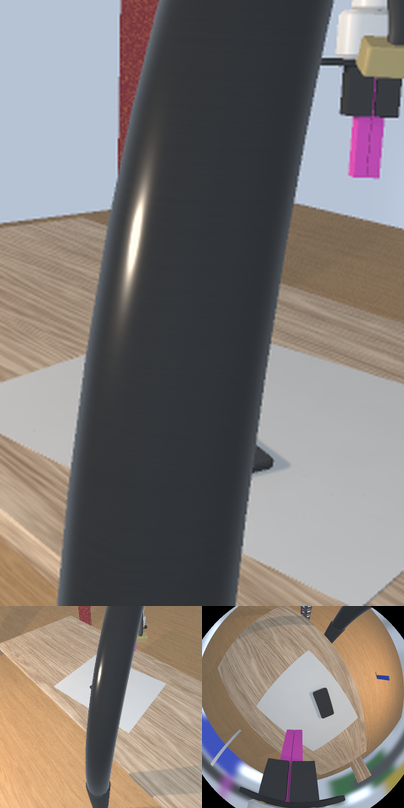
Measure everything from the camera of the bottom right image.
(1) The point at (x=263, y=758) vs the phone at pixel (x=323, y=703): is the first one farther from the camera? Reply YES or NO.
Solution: YES
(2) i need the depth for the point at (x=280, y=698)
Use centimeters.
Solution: 36.1 centimeters
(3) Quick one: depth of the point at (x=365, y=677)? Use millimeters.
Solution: 1154 millimeters
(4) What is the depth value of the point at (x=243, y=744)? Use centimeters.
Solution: 176.9 centimeters
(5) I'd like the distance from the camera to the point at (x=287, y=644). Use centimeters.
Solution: 27.1 centimeters
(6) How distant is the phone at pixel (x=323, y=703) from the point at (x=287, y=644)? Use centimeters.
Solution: 34.5 centimeters
